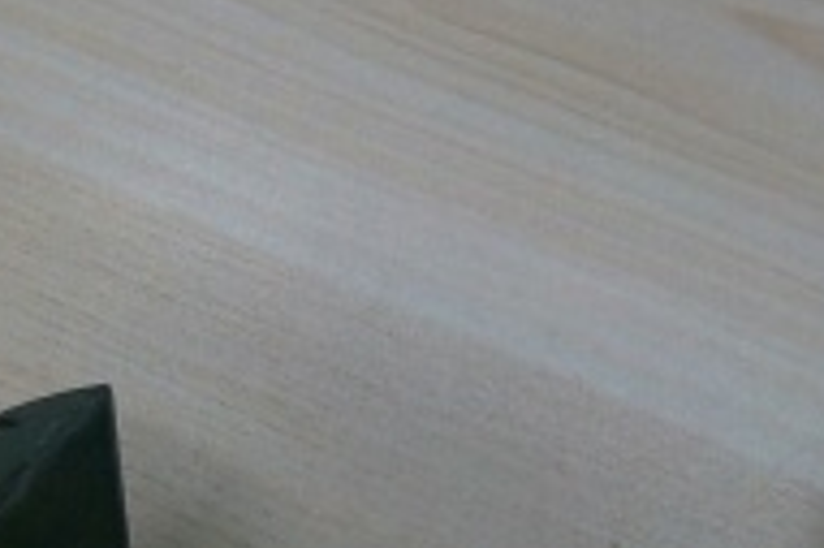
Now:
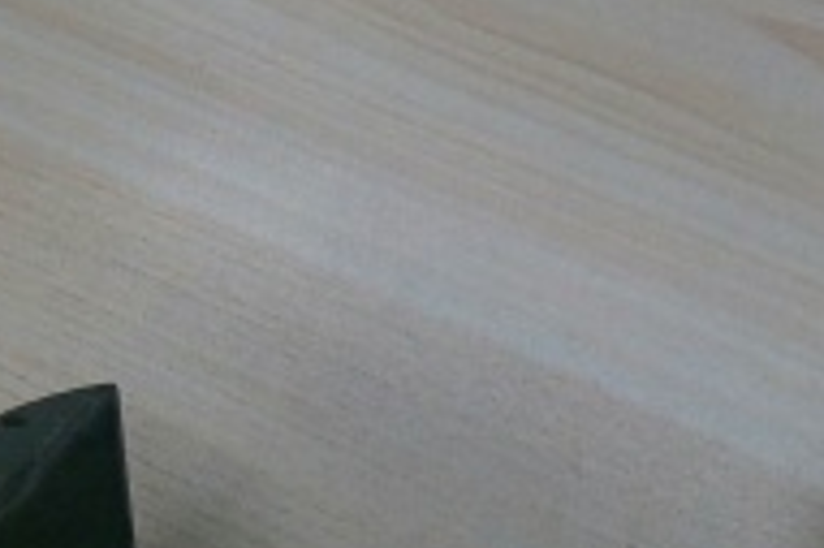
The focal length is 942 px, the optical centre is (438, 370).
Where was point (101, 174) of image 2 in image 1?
[80, 177]
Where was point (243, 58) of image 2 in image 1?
[222, 58]
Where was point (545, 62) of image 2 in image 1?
[526, 58]
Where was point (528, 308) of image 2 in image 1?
[510, 306]
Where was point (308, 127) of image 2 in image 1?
[288, 127]
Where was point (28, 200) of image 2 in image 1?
[6, 204]
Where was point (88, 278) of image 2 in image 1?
[68, 282]
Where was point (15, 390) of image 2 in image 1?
out of view
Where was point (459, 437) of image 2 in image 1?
[442, 437]
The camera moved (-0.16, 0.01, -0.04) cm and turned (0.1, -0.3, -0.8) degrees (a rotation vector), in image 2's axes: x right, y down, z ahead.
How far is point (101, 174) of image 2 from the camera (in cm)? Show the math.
Match in image 1: (80, 177)
Lens distortion: small
Corrected for the turn = (80, 177) rotated by (-0.1, 0.3, 0.8) degrees = (88, 174)
Disparity in x = 88 - 101 = -13 px
Pixels from centre = 88 - 438 = -350 px
Depth = (focal length · move right - pixels from centre · move ahead) / disparity = (942 · (-0.16) - (-350) · (-0.04)) / (-13) = (-150.72 - 14) / (-13) = -164.72 / (-13) = 12.7 cm
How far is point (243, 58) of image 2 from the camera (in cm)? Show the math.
Match in image 1: (222, 58)
Lens distortion: small
Corrected for the turn = (222, 58) rotated by (-0.1, 0.3, 0.8) degrees = (232, 57)
Disparity in x = 232 - 243 = -11 px
Pixels from centre = 232 - 438 = -206 px
Depth = (focal length · move right - pixels from centre · move ahead) / disparity = (942 · (-0.16) - (-206) · (-0.04)) / (-11) = (-150.72 - 8.24) / (-11) = -158.96 / (-11) = 14.5 cm
